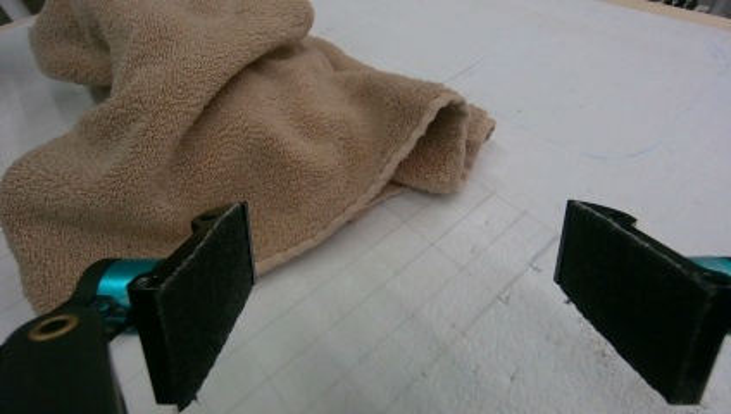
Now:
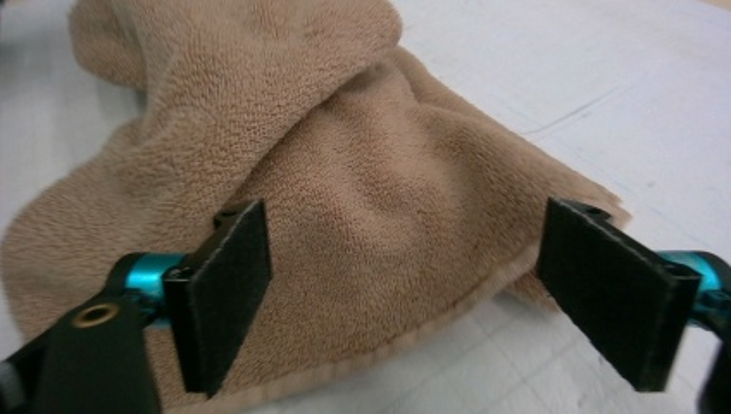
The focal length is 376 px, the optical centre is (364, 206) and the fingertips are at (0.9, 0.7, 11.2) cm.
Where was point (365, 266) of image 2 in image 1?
[301, 180]
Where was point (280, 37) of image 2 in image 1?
[216, 16]
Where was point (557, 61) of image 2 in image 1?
[449, 39]
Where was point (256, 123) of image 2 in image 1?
[203, 69]
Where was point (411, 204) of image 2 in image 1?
[333, 133]
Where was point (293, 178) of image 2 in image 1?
[237, 114]
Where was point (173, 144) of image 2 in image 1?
[140, 88]
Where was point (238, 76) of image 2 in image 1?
[186, 39]
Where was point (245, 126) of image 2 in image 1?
[195, 71]
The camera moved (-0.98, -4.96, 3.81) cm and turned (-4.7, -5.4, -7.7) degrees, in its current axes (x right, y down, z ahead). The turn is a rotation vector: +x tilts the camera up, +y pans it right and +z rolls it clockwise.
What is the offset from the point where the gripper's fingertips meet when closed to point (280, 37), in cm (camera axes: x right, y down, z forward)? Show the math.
In image 1: (216, 16)
Lens distortion: small
With the camera's turn undone = (216, 16) rotated by (4.7, 5.4, 7.7) degrees = (278, -34)
Parallax in y = -34 - 37 = -71 px
Pixels from centre = -34 - 206 = -240 px
Depth = (focal length * move down - pixels from centre * move ahead) / parallax = (376 * (-4.96) - (-240) * 3.81) / (-71) = (-1864.96 - (-914.4)) / (-71) = -950.56 / (-71) = 13.4 cm
Right of the camera = (x - centre x) * depth / focal length = (280 - 364) * 13.4 / 376 = -3.0 cm
Down from the camera = (y - centre y) * depth / focal length = (37 - 206) * 13.4 / 376 = -6.0 cm
From the fingertips = (right, down, depth) - fingertips = (-3.0, -6.0, 13.4) - (0.9, 0.7, 11.2) = (-3.9, -6.7, 2.2) cm
Between the fingers? no
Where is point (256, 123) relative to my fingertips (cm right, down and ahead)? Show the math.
In image 1: (203, 69)
Lens distortion: small
With the camera's turn undone = (203, 69) rotated by (4.7, 5.4, 7.7) degrees = (260, 20)
Parallax in y = 20 - 123 = -103 px
Pixels from centre = 20 - 206 = -186 px
Depth = (focal length * move down - pixels from centre * move ahead) / parallax = (376 * (-4.96) - (-186) * 3.81) / (-103) = (-1864.96 - (-708.66)) / (-103) = -1156.3 / (-103) = 11.2 cm
Right of the camera = (x - centre x) * depth / focal length = (256 - 364) * 11.2 / 376 = -3.2 cm
Down from the camera = (y - centre y) * depth / focal length = (123 - 206) * 11.2 / 376 = -2.5 cm
From the fingertips = (right, down, depth) - fingertips = (-3.2, -2.5, 11.2) - (0.9, 0.7, 11.2) = (-4.1, -3.2, 0.0) cm
Between the fingers? no
